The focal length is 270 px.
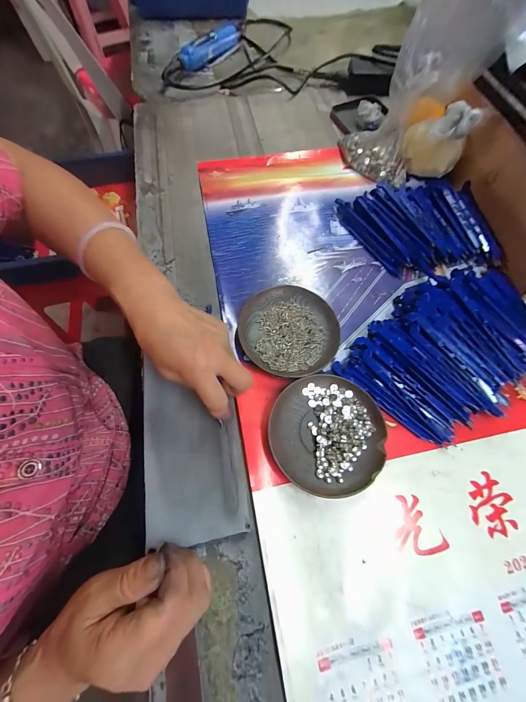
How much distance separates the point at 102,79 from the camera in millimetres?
805

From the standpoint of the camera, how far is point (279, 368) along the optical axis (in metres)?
0.29

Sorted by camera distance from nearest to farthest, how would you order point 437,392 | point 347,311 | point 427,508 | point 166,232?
point 427,508 → point 437,392 → point 347,311 → point 166,232

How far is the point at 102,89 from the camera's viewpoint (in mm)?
841

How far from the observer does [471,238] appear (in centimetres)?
36.1

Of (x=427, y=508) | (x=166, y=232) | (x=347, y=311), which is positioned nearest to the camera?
(x=427, y=508)

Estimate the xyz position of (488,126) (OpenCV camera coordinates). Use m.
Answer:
(0.297, -0.296, 0.353)

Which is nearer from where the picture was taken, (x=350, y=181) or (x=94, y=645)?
(x=94, y=645)

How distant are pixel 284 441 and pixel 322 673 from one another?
17.1 cm

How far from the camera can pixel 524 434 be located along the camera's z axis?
285mm

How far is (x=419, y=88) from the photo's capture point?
381mm

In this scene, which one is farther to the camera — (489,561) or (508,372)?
(508,372)

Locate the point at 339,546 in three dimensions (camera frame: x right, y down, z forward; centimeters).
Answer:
(6.9, 17.8, 24.3)

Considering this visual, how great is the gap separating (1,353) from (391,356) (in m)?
0.35

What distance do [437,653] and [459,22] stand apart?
2.114 feet

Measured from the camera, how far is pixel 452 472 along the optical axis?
0.27 meters

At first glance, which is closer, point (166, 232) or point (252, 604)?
point (252, 604)

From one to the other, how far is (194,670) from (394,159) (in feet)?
2.14

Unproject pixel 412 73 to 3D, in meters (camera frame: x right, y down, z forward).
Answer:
(0.204, -0.379, 0.366)

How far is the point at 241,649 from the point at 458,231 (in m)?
0.52

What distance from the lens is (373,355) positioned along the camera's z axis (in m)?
0.30

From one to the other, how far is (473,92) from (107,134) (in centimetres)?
120.7

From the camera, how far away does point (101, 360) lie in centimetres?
45.6
